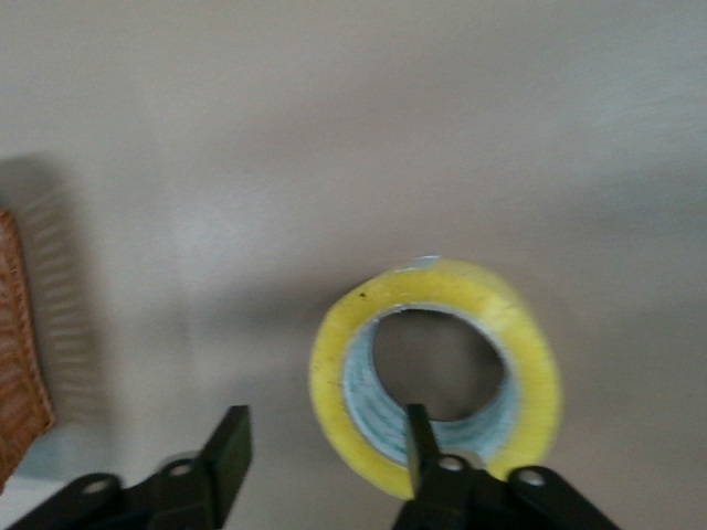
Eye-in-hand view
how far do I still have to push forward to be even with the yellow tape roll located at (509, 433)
0.7 inches
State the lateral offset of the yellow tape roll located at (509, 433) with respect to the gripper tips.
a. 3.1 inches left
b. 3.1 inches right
b
